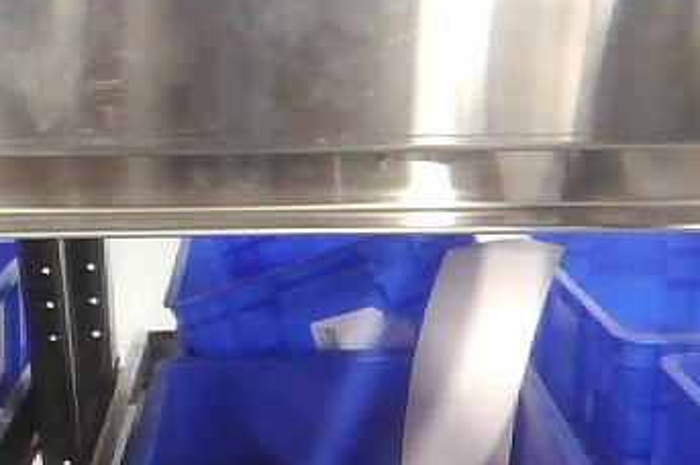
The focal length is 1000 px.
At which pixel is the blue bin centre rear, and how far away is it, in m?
(252, 292), 1.001 m
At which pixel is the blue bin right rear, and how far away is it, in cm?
(613, 304), 142.9 cm
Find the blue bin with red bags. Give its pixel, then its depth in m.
(184, 447), 0.983 m
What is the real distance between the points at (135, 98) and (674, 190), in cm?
21.1
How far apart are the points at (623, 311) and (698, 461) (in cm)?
54.5
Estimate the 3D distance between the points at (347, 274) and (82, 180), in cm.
61.0
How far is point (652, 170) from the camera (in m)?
0.388
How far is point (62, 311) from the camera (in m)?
1.277
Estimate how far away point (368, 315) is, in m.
1.001
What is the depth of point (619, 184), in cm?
38.8
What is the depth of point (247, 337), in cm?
101.0
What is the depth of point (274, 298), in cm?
99.3
